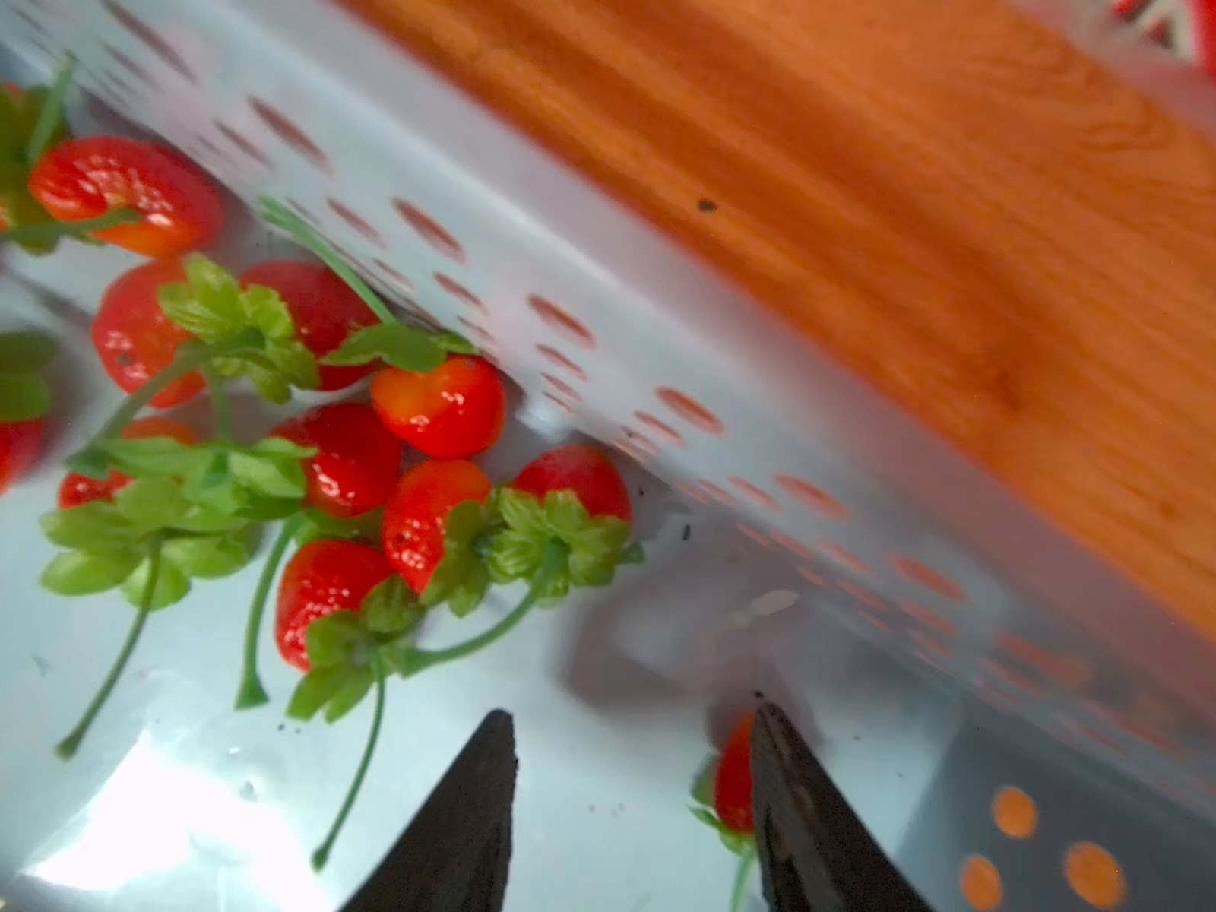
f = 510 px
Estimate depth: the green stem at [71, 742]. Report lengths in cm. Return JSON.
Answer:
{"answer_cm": 10.4}
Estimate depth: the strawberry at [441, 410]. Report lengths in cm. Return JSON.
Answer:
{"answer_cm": 10.2}
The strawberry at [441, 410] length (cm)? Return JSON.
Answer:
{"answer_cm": 2.4}
